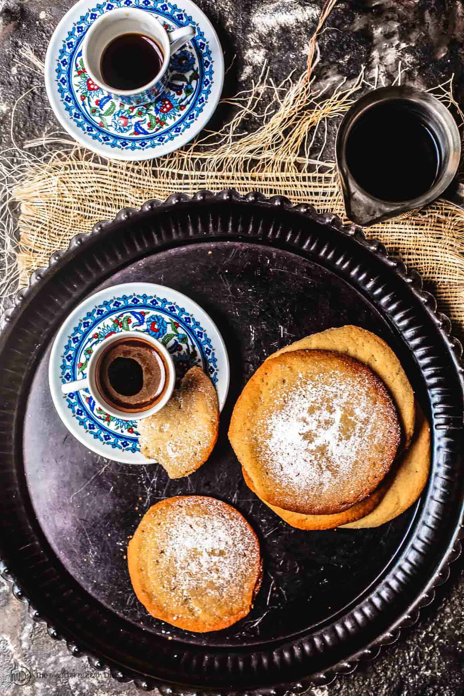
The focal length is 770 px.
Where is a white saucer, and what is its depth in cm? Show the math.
Pixel: (122, 317)
Edge pixels: (61, 419), (192, 301)
Size in pixels = sqrt((192 - 61)^2 + (419 - 301)^2) = 176 px
True size ≈ 11.4 cm
Depth = focal length * true size / size in pixels = 770 * 11.4 / 176 = 49.9 cm
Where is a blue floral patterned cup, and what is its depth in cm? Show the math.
Pixel: (131, 26)
Edge pixels: (82, 51), (193, 35)
Size in pixels = sqrt((193 - 82)^2 + (51 - 35)^2) = 112 px
True size ≈ 7.4 cm
Depth = focal length * true size / size in pixels = 770 * 7.4 / 112 = 50.9 cm
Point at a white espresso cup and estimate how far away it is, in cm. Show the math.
Pixel: (93, 380)
Edge pixels: (61, 386), (174, 370)
Size in pixels = sqrt((174 - 61)^2 + (386 - 370)^2) = 114 px
True size ≈ 7.0 cm
Depth = focal length * true size / size in pixels = 770 * 7.0 / 114 = 47.3 cm
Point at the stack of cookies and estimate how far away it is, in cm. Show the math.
Pixel: (332, 433)
Edge pixels: (290, 345), (376, 525)
Size in pixels = sqrt((376 - 290)^2 + (525 - 345)^2) = 199 px
True size ≈ 12.8 cm
Depth = focal length * true size / size in pixels = 770 * 12.8 / 199 = 49.5 cm
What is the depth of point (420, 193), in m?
0.513
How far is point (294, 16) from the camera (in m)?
0.544
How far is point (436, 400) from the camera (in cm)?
51.4
